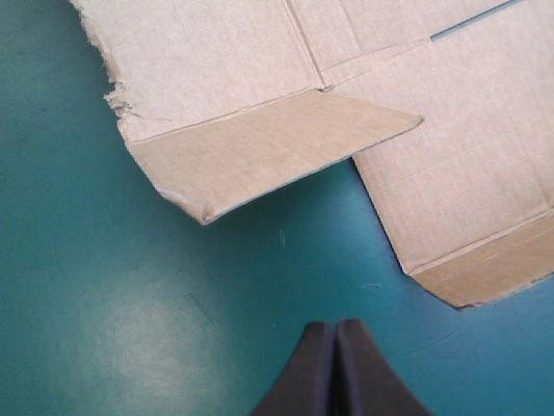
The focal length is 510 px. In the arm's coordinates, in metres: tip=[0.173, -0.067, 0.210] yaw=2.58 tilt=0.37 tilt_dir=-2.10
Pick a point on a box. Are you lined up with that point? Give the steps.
Box: at (499, 136)
Where the gripper would land: (335, 289)
Error right in the picture ~ 0.082 m
Error up in the picture ~ 0.071 m
Picture right, in the arm's axes = (cos(yaw), sin(yaw)) = (cos(2.58), sin(2.58)) = (-0.846, 0.533)
Picture up, in the arm's axes = (-sin(yaw), cos(yaw)) = (-0.533, -0.846)
Move = error right * picture right + error up * picture up = 0.082 * (-0.846, 0.533) + 0.071 * (-0.533, -0.846) = (-0.107, -0.016) m
Target = tip + move = (0.173, -0.067) + (-0.107, -0.016) = (0.066, -0.083) m
Distance to move = sqrt((-0.107)**2 + (-0.016)**2) = 0.108 m
Lined up (within 0.02 m)? 0.108 >= 0.02, so no
